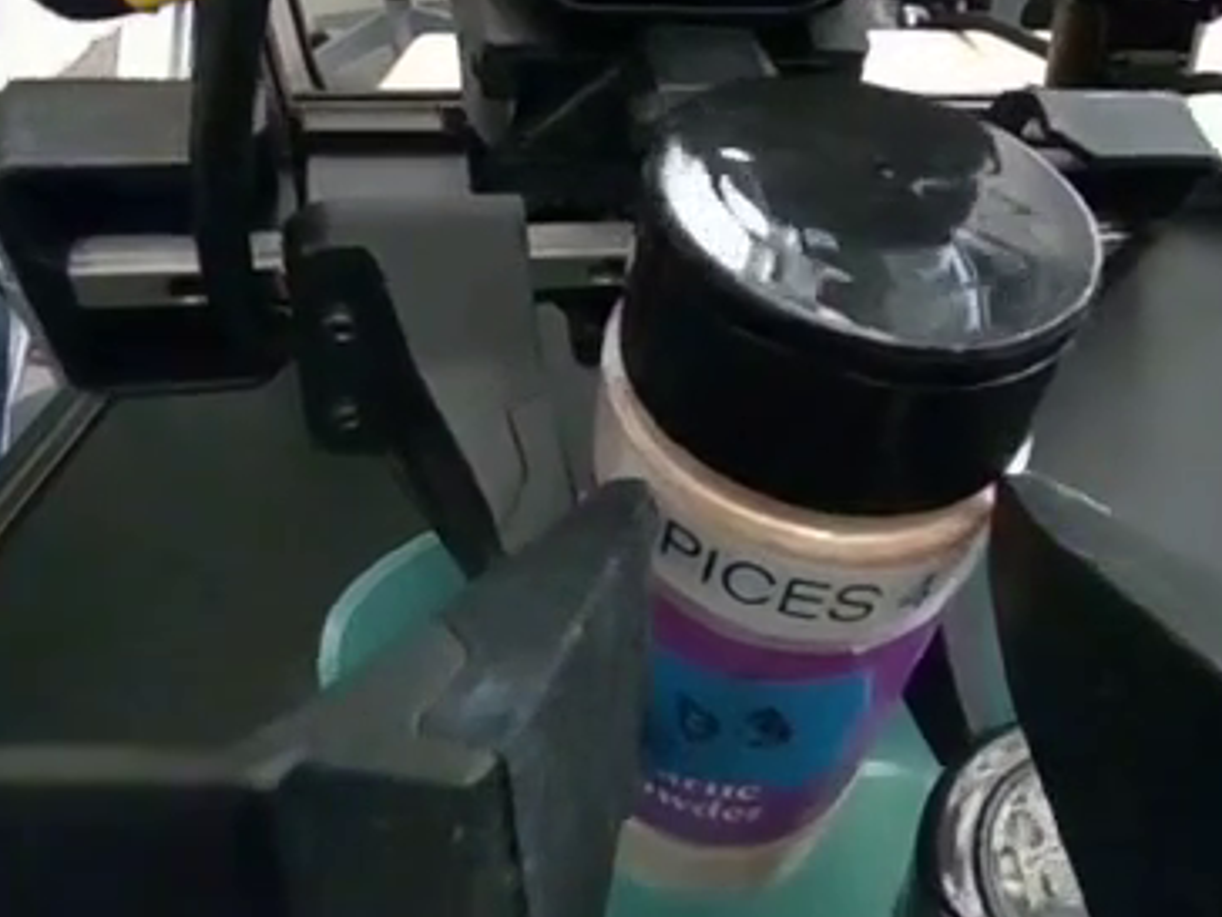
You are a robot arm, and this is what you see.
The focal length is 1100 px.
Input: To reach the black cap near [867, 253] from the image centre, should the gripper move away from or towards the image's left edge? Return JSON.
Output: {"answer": "away from"}
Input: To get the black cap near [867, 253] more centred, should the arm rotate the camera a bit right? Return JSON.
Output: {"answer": "yes"}
